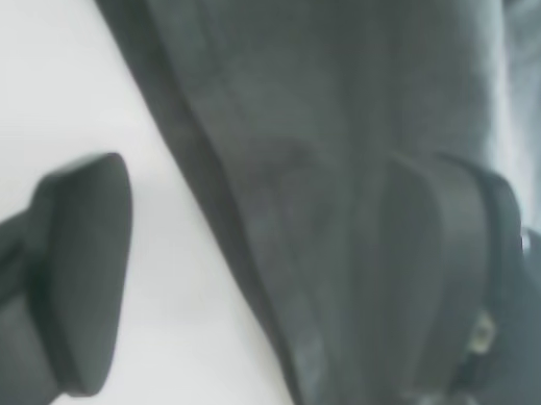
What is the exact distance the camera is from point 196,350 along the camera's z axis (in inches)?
4.87

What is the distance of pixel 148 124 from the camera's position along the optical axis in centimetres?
11.1

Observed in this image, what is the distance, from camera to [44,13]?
10.8 centimetres

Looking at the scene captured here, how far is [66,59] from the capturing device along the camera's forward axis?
0.11 metres

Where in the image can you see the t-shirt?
[300,104]

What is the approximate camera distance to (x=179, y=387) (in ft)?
0.41

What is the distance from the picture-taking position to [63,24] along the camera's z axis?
109 millimetres

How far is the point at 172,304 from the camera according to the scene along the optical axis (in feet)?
0.40

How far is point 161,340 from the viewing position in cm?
12.2
